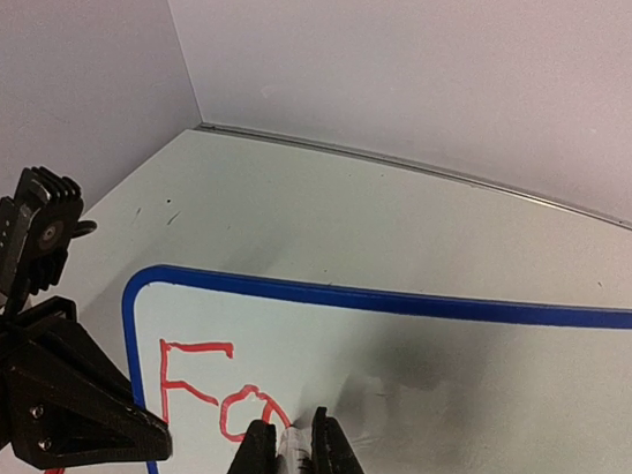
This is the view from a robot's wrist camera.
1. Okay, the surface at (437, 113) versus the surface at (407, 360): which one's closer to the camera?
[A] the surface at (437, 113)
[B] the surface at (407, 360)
B
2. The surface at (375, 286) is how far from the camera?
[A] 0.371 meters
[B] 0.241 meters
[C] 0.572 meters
A
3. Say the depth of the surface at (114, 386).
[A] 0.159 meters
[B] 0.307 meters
A
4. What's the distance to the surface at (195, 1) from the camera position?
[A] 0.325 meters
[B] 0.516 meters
B
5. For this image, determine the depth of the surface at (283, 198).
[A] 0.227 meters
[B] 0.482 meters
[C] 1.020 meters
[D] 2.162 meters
B
